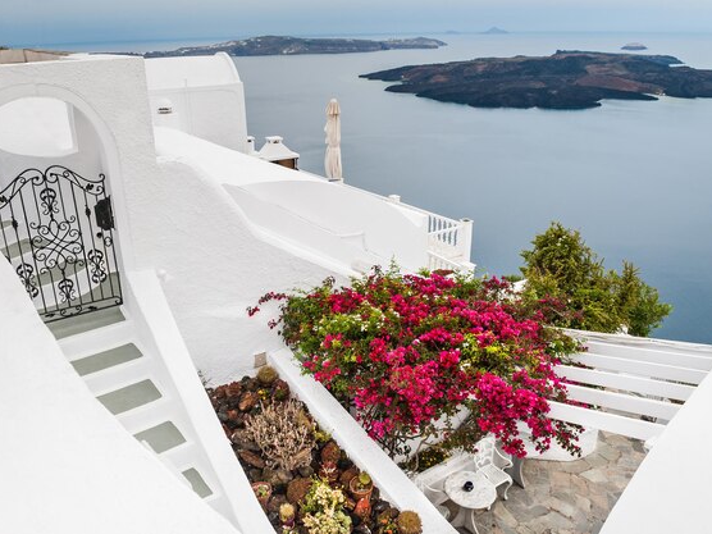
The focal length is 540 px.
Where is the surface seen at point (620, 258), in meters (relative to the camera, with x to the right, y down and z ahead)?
(15.71, -0.53, 32.24)

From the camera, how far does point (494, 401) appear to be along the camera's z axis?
528 centimetres

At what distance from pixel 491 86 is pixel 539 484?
55050mm

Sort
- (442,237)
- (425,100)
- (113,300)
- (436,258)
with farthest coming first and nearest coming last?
(425,100) > (442,237) > (436,258) > (113,300)

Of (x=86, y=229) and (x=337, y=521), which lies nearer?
(x=337, y=521)

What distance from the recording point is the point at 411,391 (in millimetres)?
5403

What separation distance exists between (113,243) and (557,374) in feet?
17.8

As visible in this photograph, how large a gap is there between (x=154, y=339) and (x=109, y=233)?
5.65 feet

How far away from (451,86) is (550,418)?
5910 cm

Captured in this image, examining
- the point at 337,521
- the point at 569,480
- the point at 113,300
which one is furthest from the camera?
the point at 569,480

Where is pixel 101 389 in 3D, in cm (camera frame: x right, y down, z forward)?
(-272, 132, 577)

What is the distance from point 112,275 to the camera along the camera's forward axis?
689 cm

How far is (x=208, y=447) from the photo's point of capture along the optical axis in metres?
5.46

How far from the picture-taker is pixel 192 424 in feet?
18.2

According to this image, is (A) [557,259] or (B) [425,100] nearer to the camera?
(A) [557,259]

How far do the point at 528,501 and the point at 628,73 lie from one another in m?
52.9

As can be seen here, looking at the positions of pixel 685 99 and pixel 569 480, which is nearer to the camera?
pixel 569 480

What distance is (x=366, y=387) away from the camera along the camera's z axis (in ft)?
19.2

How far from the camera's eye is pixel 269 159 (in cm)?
1977

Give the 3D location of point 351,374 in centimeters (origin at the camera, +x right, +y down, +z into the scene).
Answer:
(-5, 125, 627)

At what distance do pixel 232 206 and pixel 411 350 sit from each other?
3.00 metres

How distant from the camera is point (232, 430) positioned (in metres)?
6.46

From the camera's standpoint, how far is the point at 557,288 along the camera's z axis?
9.31 m
